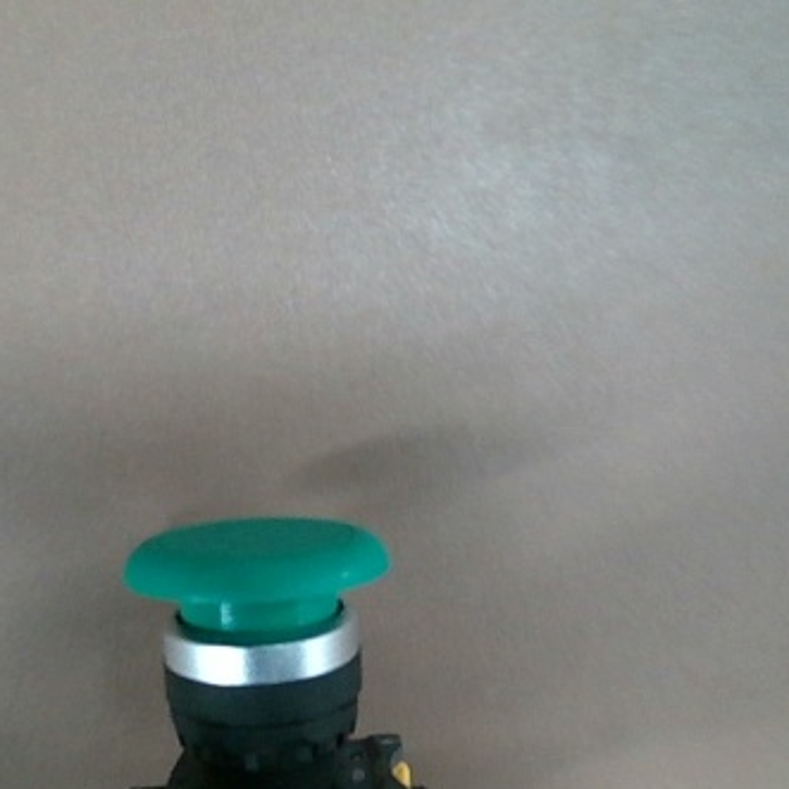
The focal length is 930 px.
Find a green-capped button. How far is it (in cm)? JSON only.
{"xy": [261, 580], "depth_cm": 13.3}
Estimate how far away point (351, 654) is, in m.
0.14
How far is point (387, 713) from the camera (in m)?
0.19
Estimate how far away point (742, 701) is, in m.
0.19
